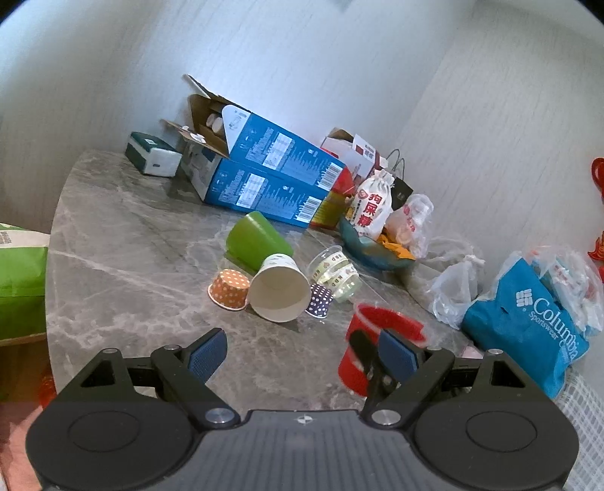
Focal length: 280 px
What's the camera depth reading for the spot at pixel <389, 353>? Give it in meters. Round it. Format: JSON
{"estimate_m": 0.13}
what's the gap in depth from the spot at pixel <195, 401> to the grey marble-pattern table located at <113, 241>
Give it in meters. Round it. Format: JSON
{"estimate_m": 0.23}
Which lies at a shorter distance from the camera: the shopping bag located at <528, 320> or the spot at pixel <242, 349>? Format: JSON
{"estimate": "spot at pixel <242, 349>"}
